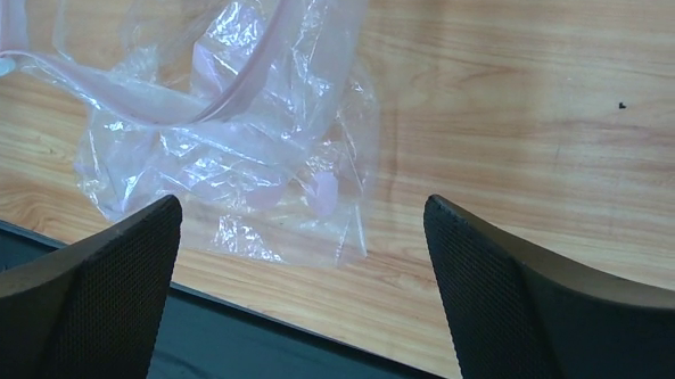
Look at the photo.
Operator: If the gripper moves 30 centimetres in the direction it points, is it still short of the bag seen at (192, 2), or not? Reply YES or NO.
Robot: NO
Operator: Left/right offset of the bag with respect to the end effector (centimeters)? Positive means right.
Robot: -7.4
